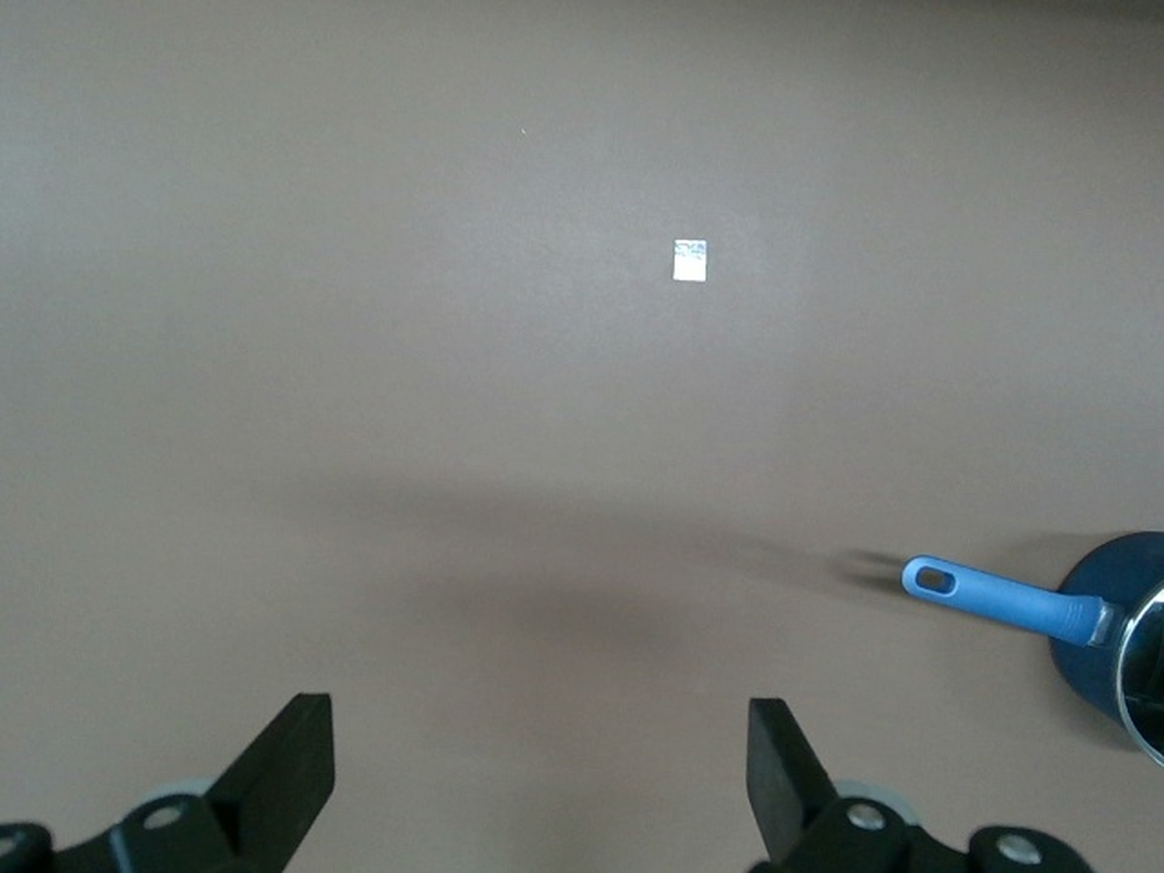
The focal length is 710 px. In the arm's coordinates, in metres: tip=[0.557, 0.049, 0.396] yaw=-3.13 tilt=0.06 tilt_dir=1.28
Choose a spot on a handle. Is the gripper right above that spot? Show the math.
Handle: pixel (992, 595)
Where the gripper would land: (584, 448)
Offset right in the image ≈ 0.281 m
Offset up in the image ≈ -0.093 m
Image right, in the arm's axes = (cos(yaw), sin(yaw)) = (cos(-3.13), sin(-3.13)) = (-1.000, -0.012)
Image up, in the arm's axes = (-sin(yaw), cos(yaw)) = (0.012, -1.000)
Move = offset right × image right + offset up × image up = 0.281 × (-1.000, -0.012) + (-0.093) × (0.012, -1.000) = (-0.282, 0.090) m
Target = tip + move = (0.557, 0.049) + (-0.282, 0.090) = (0.275, 0.139) m
Distance to move = √((-0.282)² + 0.090²) = 0.296 m
Lined up (within 0.02 m)? 0.296 ≥ 0.02, so no
